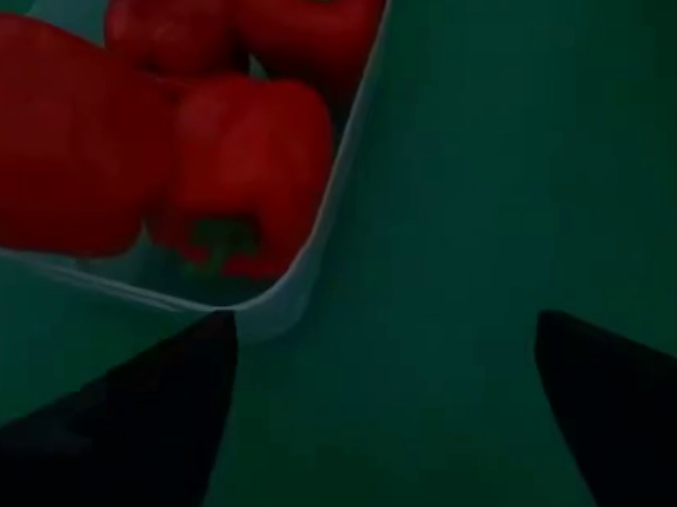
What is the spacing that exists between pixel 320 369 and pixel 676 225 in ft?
0.621

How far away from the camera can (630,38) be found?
30.3 centimetres

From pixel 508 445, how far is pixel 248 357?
12.0 centimetres

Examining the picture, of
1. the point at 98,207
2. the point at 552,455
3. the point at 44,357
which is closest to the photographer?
the point at 98,207

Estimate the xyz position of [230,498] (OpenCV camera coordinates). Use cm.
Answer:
(-4.5, 10.3, 22.3)

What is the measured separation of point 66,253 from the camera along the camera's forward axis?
0.605 ft

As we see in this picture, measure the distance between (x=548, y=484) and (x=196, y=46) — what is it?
0.239 m

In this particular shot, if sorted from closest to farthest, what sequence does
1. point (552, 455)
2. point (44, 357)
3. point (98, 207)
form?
point (98, 207), point (552, 455), point (44, 357)

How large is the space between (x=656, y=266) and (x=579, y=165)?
0.063 metres

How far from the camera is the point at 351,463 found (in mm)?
226

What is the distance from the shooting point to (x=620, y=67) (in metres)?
0.296

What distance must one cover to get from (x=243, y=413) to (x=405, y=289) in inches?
3.67

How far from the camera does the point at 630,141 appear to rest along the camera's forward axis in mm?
278

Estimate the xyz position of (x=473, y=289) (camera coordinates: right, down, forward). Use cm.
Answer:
(6.5, 1.7, 25.2)

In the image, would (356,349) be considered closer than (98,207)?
No

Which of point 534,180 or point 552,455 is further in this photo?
point 534,180

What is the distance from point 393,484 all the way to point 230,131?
15.9 centimetres

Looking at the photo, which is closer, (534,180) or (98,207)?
(98,207)

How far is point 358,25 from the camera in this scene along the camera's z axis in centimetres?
22.4

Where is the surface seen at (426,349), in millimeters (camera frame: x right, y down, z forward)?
(40, 44, 242)

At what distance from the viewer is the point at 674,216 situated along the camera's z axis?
261mm

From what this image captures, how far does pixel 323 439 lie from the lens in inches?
9.05

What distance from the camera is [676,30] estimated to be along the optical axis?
304 millimetres
